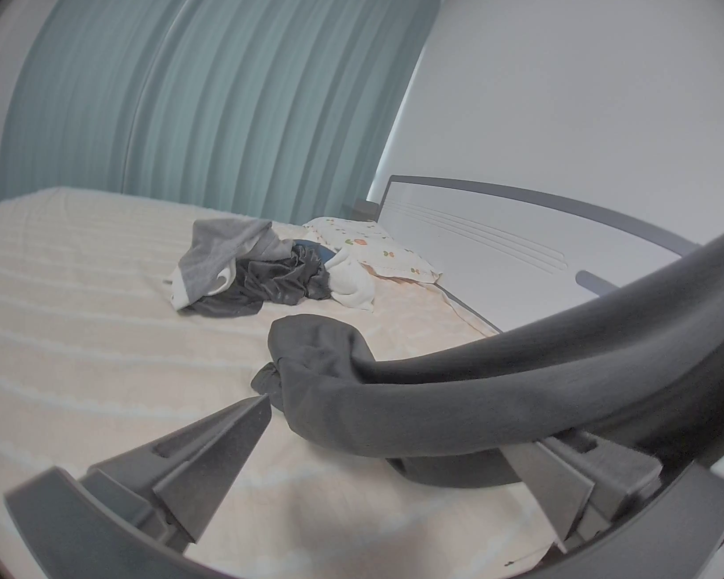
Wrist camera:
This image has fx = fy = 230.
Report the depth difference of the spot at (351, 187) with respect to the spot at (181, 371). Measure in metres. Return JSON.
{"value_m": 1.42}
which is nearer, the spot at (346, 134) or the spot at (183, 273)
Return JSON.
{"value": "spot at (183, 273)"}
Tell me the depth offset from the spot at (390, 211) to the spot at (285, 201). Measure in metres. Return JSON.
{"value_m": 0.21}
Estimate how far from the lens the spot at (379, 74) is. Measure in metres. Return JSON.
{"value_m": 1.27}
